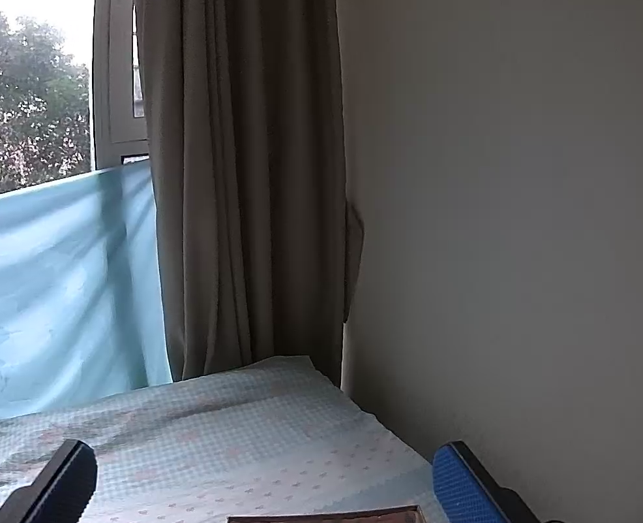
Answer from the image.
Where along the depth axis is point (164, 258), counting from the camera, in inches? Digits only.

39.4

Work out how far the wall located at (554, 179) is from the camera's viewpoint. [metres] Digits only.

0.593

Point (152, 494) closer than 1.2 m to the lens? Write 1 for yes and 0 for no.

1

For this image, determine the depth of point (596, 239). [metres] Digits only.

0.537

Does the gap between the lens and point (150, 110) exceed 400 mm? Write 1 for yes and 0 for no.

1

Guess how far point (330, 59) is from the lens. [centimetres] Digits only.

99.3

